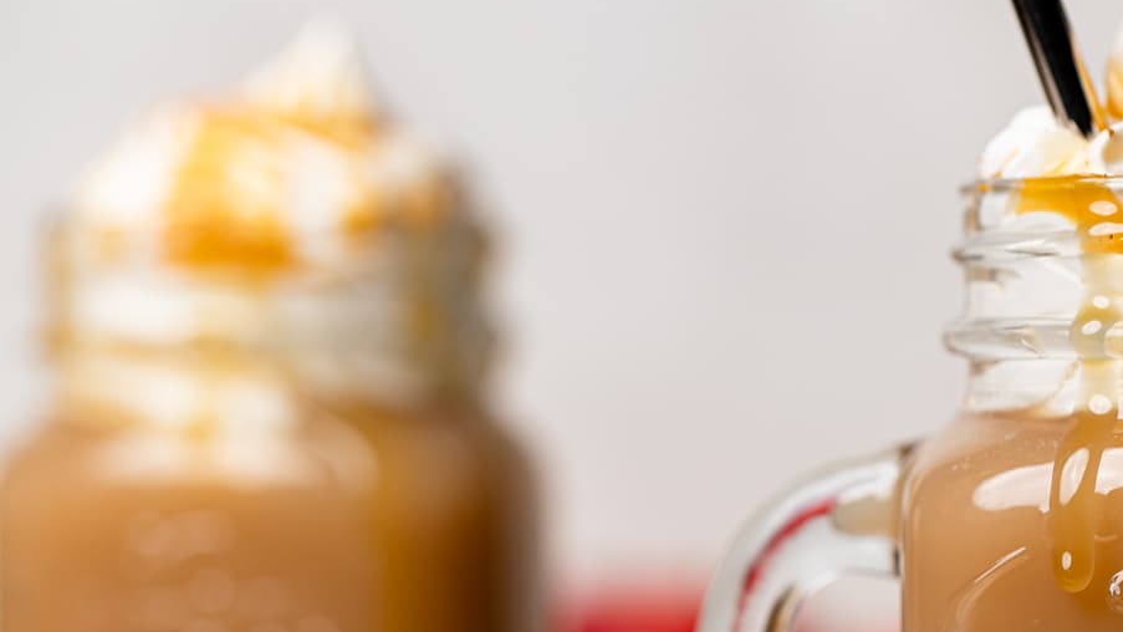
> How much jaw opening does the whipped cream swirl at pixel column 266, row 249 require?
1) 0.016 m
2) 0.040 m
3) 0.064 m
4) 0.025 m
3
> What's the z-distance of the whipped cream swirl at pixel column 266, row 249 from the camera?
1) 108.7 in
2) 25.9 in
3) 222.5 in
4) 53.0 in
2
